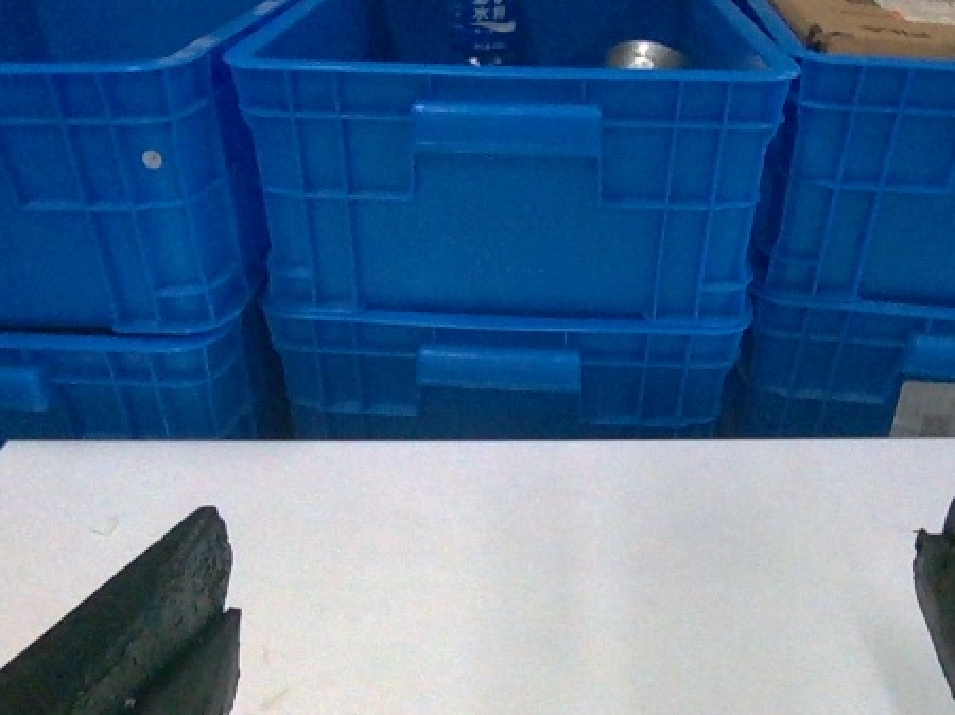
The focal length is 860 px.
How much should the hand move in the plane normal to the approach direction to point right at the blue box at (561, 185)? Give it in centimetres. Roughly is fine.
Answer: Right by 2 cm, then down by 11 cm.
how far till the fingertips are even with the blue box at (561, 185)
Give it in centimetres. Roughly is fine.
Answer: About 38 cm.
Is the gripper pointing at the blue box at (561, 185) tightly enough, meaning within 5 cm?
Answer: No.
